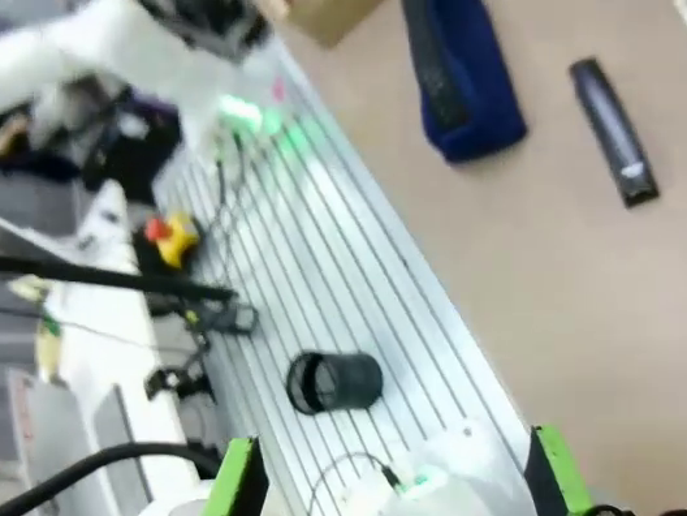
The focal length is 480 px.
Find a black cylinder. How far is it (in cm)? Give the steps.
Location: (332, 379)
Endpoints: (285, 386), (381, 374)
Span in the image = √((381 - 285)² + (386 - 374)²) = 97 px
True span ≈ 12.4 cm
Depth = focal length × true span / span in the image = 480 × 12.4 / 97 = 61.4 cm
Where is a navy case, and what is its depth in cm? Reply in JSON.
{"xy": [463, 72], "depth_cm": 33.7}
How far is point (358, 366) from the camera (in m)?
0.60
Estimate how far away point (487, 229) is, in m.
0.40
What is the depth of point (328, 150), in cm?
70.6
